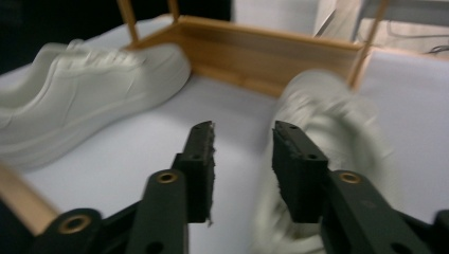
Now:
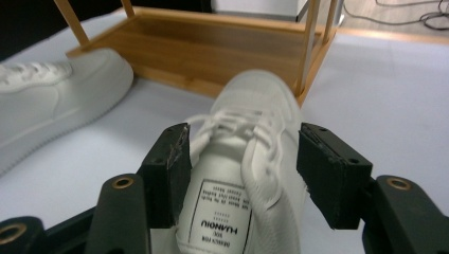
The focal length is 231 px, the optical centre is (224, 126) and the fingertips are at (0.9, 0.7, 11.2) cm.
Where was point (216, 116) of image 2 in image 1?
[300, 100]
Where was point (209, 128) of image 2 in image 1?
[304, 105]
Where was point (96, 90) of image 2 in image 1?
[163, 79]
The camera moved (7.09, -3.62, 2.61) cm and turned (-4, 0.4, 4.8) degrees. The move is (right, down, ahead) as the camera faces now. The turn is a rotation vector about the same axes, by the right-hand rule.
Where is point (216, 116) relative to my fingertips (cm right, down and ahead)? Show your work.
Match in image 1: (300, 100)
Lens distortion: small
With the camera's turn undone = (300, 100) rotated by (4, -0.4, -4.8) degrees = (296, 77)
Shift in x = 296 - 216 = 80 px
Pixels from centre = 296 - 224 = 72 px
Depth = (focal length * move right - pixels from centre * move ahead) / shift = (231 * 7.09 - 72 * 2.61) / 80 = (1637.79 - 187.92) / 80 = 1449.87 / 80 = 18.1 cm
Right of the camera = (x - centre x) * depth / focal length = (216 - 224) * 18.1 / 231 = -0.6 cm
Down from the camera = (y - centre y) * depth / focal length = (116 - 126) * 18.1 / 231 = -0.8 cm
From the fingertips = (right, down, depth) - fingertips = (-0.6, -0.8, 18.1) - (0.9, 0.7, 11.2) = (-1.5, -1.5, 6.9) cm
If I closed now, would that point be between the fingertips? no
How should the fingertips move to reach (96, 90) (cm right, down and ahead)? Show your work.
Match in image 1: (163, 79)
Lens distortion: small
With the camera's turn undone = (163, 79) rotated by (4, -0.4, -4.8) degrees = (156, 67)
Shift in x = 156 - 96 = 60 px
Pixels from centre = 156 - 224 = -68 px
Depth = (focal length * move right - pixels from centre * move ahead) / shift = (231 * 7.09 - (-68) * 2.61) / 60 = (1637.79 - (-177.48)) / 60 = 1815.27 / 60 = 30.3 cm
Right of the camera = (x - centre x) * depth / focal length = (96 - 224) * 30.3 / 231 = -16.8 cm
Down from the camera = (y - centre y) * depth / focal length = (90 - 126) * 30.3 / 231 = -4.7 cm
From the fingertips = (right, down, depth) - fingertips = (-16.8, -4.7, 30.3) - (0.9, 0.7, 11.2) = (-17.7, -5.4, 19.1) cm
If I closed now, would that point be between the fingertips? no
